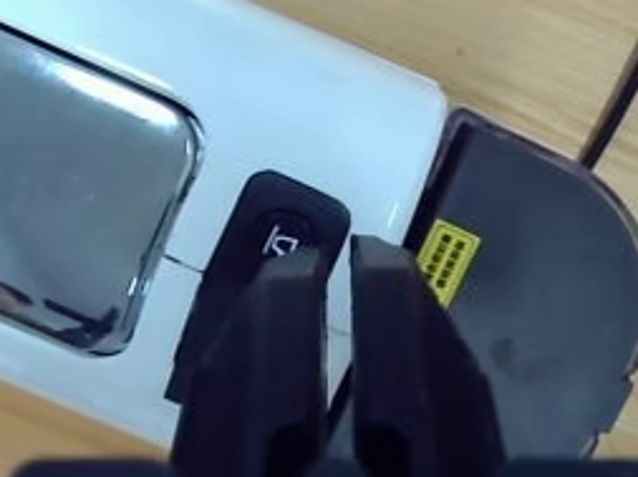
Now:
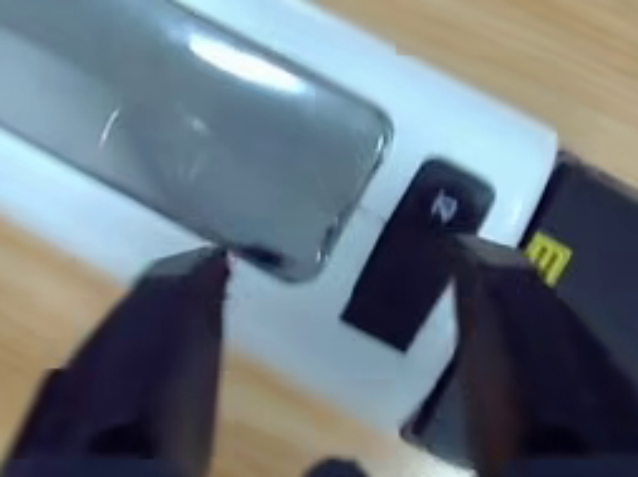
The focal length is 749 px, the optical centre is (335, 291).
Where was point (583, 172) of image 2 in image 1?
[489, 133]
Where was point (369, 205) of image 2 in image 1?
[178, 252]
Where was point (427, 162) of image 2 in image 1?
[254, 179]
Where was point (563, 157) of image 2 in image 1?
[461, 118]
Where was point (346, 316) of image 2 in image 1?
[170, 395]
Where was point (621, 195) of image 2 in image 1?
[535, 159]
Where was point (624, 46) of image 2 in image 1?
out of view
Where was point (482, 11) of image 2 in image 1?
out of view
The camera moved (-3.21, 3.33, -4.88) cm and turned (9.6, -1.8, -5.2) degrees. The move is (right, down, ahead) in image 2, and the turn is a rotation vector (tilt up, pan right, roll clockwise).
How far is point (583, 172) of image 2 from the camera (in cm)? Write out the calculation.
Match in image 1: (489, 133)
Lens distortion: small
Without the rotation = (489, 133) rotated by (-9.6, 1.8, 5.2) degrees = (518, 275)
Parallax in y = 275 - 172 = 103 px
Pixels from centre = 275 - 291 = -16 px
Depth = (focal length × move down - pixels from centre × move ahead) / parallax = (749 × 3.33 - (-16) × (-4.88)) / 103 = (2494.17 - 78.08) / 103 = 2416.09 / 103 = 23.5 cm
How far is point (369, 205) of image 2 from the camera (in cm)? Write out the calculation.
Match in image 1: (178, 252)
Lens distortion: small
Without the rotation = (178, 252) rotated by (-9.6, 1.8, 5.2) degrees = (200, 365)
Parallax in x = 200 - 369 = -169 px
Pixels from centre = 200 - 335 = -135 px
Depth = (focal length × move right - pixels from centre × move ahead) / parallax = (749 × (-3.21) - (-135) × (-4.88)) / (-169) = (-2404.29 - 658.8) / (-169) = -3063.09 / (-169) = 18.1 cm
